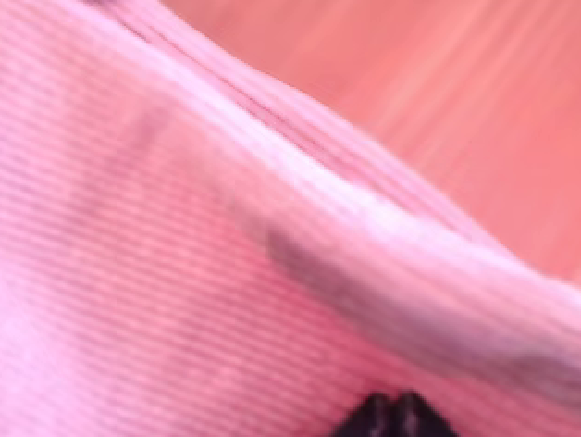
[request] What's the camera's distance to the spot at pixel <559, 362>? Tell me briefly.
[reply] 4.7 inches.
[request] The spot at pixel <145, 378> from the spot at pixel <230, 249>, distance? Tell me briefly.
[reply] 0.9 inches or so.
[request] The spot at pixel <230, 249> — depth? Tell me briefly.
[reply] The camera is 5.0 inches from the spot at pixel <230, 249>.
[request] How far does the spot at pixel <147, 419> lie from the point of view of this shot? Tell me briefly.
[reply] 4.8 inches.
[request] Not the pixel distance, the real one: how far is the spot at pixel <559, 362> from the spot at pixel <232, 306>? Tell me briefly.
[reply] That's roughly 1.9 inches.
